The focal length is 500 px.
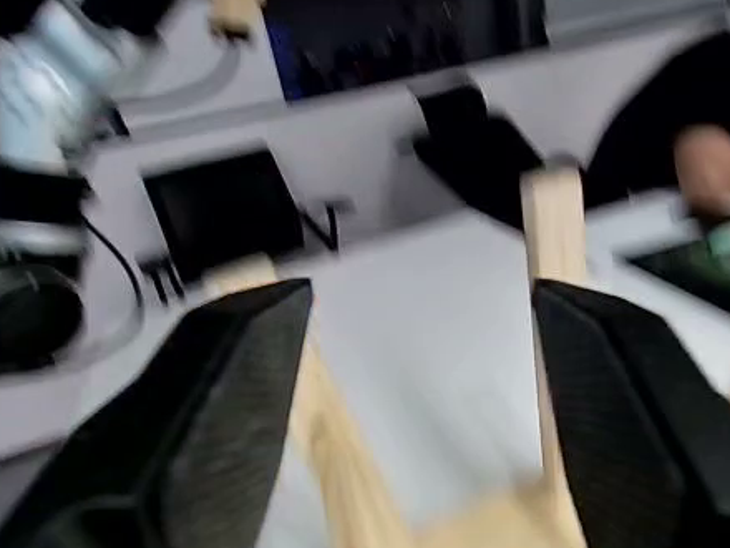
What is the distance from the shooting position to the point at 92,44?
0.351 metres

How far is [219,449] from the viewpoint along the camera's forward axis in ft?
0.218

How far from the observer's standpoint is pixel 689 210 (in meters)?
0.841

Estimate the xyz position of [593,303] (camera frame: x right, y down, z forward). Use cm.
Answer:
(3.6, 0.5, 7.7)

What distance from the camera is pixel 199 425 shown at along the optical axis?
6.3 centimetres

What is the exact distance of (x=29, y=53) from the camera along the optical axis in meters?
0.355

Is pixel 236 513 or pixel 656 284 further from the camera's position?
pixel 656 284

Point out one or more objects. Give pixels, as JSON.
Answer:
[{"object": "stool", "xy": [553, 254]}]

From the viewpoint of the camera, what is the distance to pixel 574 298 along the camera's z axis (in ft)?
0.266

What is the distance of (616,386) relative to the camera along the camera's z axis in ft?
0.208

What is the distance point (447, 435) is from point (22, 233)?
14.66 inches

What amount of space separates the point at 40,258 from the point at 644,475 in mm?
402

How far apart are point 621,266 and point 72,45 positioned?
68.9 cm

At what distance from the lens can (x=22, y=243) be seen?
362 mm

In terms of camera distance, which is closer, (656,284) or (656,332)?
(656,332)

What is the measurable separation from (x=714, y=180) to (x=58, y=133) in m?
0.937

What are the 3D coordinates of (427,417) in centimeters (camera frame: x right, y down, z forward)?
(6.3, 14.3, 49.8)
